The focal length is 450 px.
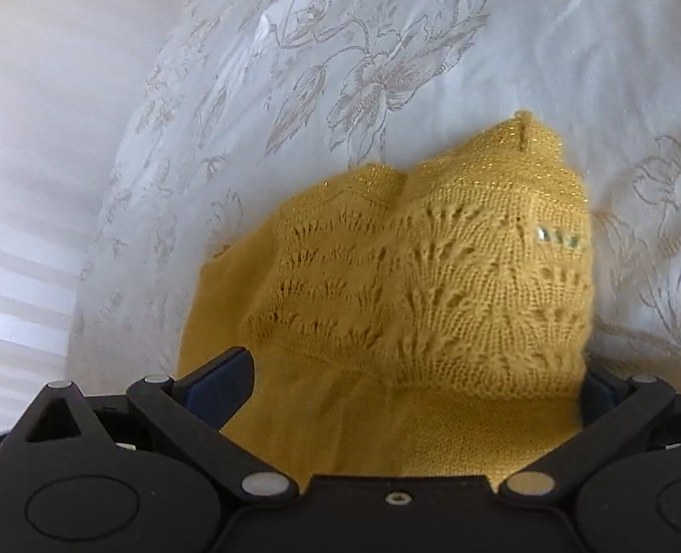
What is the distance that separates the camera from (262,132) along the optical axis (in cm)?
29.4

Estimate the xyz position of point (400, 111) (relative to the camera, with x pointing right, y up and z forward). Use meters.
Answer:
(0.025, 0.071, 0.181)

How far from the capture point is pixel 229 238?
0.951 ft

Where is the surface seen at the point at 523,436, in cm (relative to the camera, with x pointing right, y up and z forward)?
(4.2, -3.8, 9.4)

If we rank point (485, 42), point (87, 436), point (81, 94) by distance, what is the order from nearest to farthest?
1. point (87, 436)
2. point (485, 42)
3. point (81, 94)

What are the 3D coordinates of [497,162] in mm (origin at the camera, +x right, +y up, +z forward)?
(39, 29, 105)

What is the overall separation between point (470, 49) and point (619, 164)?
0.085m

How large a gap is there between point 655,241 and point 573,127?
0.045 m

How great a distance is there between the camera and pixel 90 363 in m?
0.518

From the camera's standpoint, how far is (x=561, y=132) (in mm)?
118

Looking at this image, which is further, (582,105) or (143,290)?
(143,290)

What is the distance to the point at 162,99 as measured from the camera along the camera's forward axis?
2.013 feet

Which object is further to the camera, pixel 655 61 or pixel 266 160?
pixel 266 160

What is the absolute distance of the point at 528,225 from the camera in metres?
0.096

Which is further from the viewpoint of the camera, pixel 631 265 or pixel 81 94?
pixel 81 94

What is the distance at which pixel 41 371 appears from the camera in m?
1.090

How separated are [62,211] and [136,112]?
67.6 centimetres

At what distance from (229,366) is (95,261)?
0.591m

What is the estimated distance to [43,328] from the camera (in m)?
1.094

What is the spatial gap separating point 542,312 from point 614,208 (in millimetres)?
37

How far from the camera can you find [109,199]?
0.631m

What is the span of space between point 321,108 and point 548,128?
0.482 feet

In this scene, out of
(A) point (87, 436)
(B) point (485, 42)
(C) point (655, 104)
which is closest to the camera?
(A) point (87, 436)
